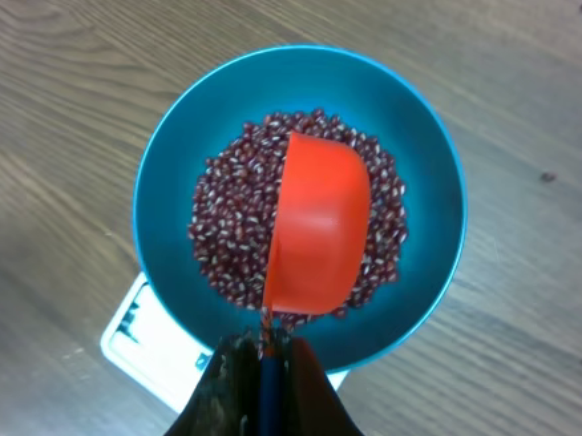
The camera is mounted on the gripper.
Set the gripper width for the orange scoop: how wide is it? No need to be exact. roughly 29 mm
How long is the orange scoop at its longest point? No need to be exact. roughly 56 mm
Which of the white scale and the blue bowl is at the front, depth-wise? the blue bowl
